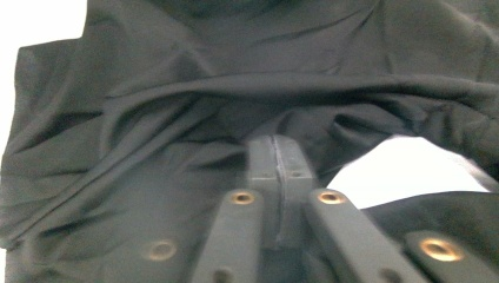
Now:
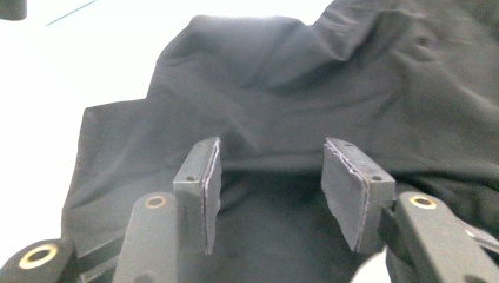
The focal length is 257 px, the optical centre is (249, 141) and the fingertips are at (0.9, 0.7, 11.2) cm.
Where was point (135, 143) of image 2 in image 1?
[76, 80]
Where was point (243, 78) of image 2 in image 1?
[197, 4]
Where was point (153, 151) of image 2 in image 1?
[97, 87]
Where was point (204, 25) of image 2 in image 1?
out of view
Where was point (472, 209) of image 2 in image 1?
[442, 126]
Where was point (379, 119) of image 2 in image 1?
[351, 41]
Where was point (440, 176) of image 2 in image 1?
[410, 93]
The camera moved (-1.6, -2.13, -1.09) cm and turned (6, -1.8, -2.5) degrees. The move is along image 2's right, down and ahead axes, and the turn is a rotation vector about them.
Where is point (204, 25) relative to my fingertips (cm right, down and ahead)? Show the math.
Same point in image 1: out of view, so can't triangulate
Estimated depth: about 20.0 cm
Right of the camera = (x - centre x) * depth / focal length = (204 - 249) * 20.0 / 257 = -3.5 cm
Down from the camera = (y - centre y) * depth / focal length = (25 - 141) * 20.0 / 257 = -9.0 cm
Offset = (right, down, depth) - fingertips = (-3.5, -9.0, 20.0) - (0.9, 0.7, 11.2) = (-4.4, -9.7, 8.8) cm
If I closed now, would that point be between the fingertips? no
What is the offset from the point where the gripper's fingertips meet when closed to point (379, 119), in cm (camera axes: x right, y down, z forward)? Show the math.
Same point in image 1: (351, 41)
Lens distortion: small
Corrected for the turn = (351, 41) rotated by (-6, 1.8, 2.5) degrees = (360, 74)
Disparity in y = 74 - 119 = -45 px
Pixels from centre = 74 - 141 = -67 px
Depth = (focal length * move down - pixels from centre * move ahead) / disparity = (257 * (-2.13) - (-67) * (-1.09)) / (-45) = (-547.41 - 73.03) / (-45) = -620.44 / (-45) = 13.8 cm
Right of the camera = (x - centre x) * depth / focal length = (379 - 249) * 13.8 / 257 = 7.0 cm
Down from the camera = (y - centre y) * depth / focal length = (119 - 141) * 13.8 / 257 = -1.2 cm
Offset = (right, down, depth) - fingertips = (7.0, -1.2, 13.8) - (0.9, 0.7, 11.2) = (6.1, -1.9, 2.6) cm
If I closed now, would that point be between the fingertips? no
